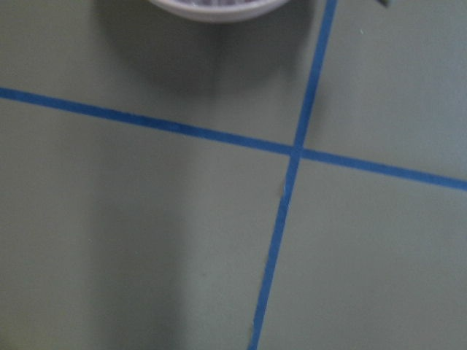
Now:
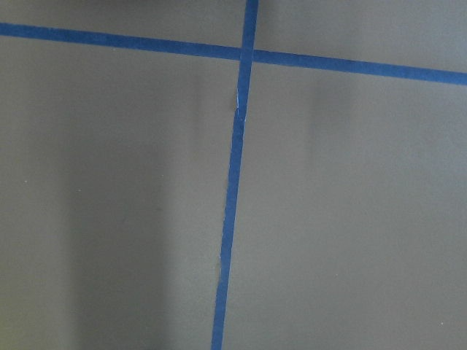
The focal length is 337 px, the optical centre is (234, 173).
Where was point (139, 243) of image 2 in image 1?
[150, 255]
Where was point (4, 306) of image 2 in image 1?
[17, 311]
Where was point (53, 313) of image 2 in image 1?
[64, 319]
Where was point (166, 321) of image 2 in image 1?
[172, 331]
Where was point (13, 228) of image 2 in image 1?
[29, 236]
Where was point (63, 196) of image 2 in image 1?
[79, 207]
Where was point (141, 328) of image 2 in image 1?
[148, 337]
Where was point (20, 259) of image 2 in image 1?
[35, 267]
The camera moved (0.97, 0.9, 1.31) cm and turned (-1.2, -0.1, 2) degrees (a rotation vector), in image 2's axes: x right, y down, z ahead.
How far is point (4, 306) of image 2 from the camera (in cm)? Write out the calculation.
In image 1: (17, 311)
Lens distortion: small
Without the rotation = (17, 311) rotated by (1.2, 0.1, -2) degrees = (24, 310)
Disparity in x = 24 − 4 = 20 px
Pixels from centre = 24 − 234 = -210 px
Depth = (focal length × move right − pixels from centre × move ahead) ÷ disparity = (337 × 0.97 − (-210) × 1.31) ÷ 20 = (326.89 − (-275.1)) ÷ 20 = 601.99 ÷ 20 = 30.1 cm
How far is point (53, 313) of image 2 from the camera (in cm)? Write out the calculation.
In image 1: (64, 319)
Lens distortion: small
Without the rotation = (64, 319) rotated by (1.2, 0.1, -2) degrees = (71, 316)
Disparity in x = 71 − 53 = 18 px
Pixels from centre = 71 − 234 = -163 px
Depth = (focal length × move right − pixels from centre × move ahead) ÷ disparity = (337 × 0.97 − (-163) × 1.31) ÷ 18 = (326.89 − (-213.53)) ÷ 18 = 540.42 ÷ 18 = 30.0 cm
